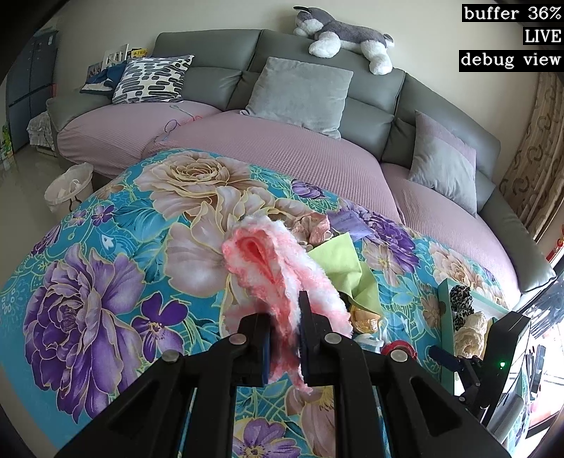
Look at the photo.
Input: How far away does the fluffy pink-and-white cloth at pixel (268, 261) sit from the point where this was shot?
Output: The camera is 115mm from the fluffy pink-and-white cloth at pixel (268, 261).
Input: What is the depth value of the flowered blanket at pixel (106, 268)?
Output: 201mm or so.
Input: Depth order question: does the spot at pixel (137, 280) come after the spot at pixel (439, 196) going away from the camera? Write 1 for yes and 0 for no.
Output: 0
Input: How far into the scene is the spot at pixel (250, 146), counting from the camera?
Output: Estimated at 522mm.
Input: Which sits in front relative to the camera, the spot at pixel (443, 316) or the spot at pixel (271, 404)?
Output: It looks like the spot at pixel (271, 404) is nearer.
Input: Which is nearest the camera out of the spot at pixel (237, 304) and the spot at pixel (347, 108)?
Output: The spot at pixel (237, 304) is closest.
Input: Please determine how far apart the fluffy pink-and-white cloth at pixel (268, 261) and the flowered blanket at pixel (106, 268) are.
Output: About 226mm, straight-line.
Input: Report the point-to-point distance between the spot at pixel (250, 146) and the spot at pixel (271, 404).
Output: Approximately 544mm.
